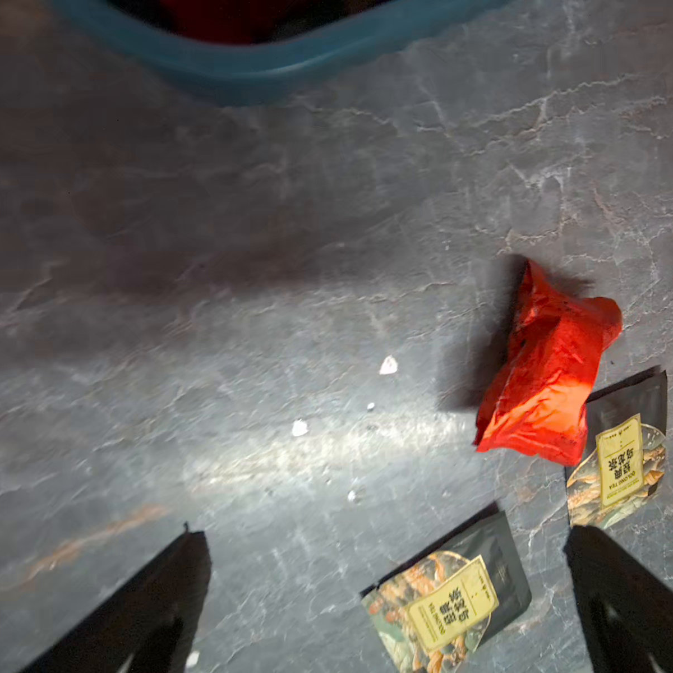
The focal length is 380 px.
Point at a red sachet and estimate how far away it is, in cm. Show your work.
Pixel: (530, 419)
Edge pixels: (524, 453), (573, 297)
Apparent size = sqrt((573 - 524)^2 + (453 - 297)^2) = 164 px
Physical size: about 7.3 cm
Depth = focal length * physical size / apparent size = 380 * 7.3 / 164 = 16.9 cm
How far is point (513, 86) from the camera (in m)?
0.17
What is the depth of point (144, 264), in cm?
14.0
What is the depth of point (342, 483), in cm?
18.3
